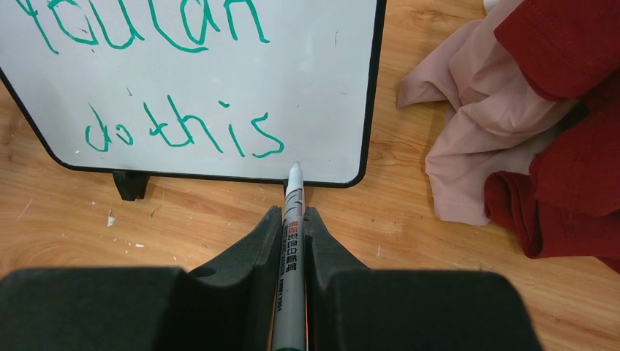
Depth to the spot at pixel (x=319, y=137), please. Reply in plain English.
About 25 cm.
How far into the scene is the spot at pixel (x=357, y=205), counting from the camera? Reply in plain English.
Roughly 30 cm from the viewpoint.
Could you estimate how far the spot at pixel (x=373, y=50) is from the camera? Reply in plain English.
The spot at pixel (x=373, y=50) sits about 21 cm away.
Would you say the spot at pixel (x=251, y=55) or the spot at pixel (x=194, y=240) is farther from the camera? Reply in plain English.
The spot at pixel (x=194, y=240).
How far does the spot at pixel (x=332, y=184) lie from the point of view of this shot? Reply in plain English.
28 cm, roughly.
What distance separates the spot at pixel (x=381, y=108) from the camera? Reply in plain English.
The camera is 33 cm from the spot at pixel (x=381, y=108).
